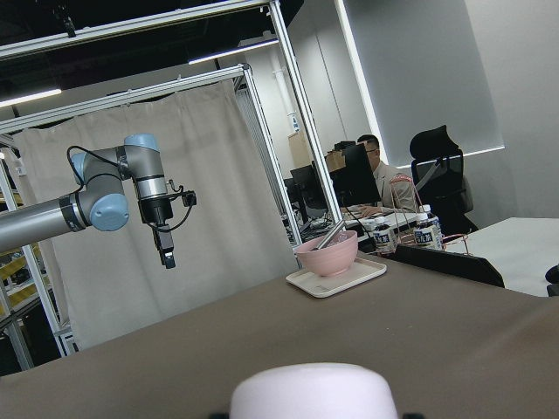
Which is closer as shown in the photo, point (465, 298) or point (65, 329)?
point (465, 298)

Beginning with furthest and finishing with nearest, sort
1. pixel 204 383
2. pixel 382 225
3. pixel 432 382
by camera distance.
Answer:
1. pixel 382 225
2. pixel 204 383
3. pixel 432 382

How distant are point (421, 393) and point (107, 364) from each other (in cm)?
82.3

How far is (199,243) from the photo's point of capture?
1.940 m

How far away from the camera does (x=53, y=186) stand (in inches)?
70.88

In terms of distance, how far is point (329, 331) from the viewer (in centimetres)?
82.7

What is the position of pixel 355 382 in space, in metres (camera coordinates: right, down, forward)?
(0.023, 0.055, 0.127)

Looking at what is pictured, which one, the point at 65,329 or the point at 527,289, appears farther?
the point at 65,329

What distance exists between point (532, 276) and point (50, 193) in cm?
185.1

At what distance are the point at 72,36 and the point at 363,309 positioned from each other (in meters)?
1.164

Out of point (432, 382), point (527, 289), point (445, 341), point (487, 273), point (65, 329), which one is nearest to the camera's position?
point (432, 382)

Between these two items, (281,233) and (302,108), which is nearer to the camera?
(302,108)

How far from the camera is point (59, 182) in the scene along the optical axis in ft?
5.927

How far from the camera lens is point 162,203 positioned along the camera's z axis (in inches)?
37.66

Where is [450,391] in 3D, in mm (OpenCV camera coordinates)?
(220, 238, 523)

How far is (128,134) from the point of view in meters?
1.888

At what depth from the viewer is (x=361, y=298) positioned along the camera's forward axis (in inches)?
37.66

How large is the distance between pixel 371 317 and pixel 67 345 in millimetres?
1550

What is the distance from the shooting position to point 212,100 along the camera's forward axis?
199.9cm

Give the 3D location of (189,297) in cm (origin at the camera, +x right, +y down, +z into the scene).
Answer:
(-43.3, 42.2, 191.3)

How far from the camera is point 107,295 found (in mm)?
1805

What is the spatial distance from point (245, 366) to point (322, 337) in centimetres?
16.1

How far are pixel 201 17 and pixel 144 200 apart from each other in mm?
754
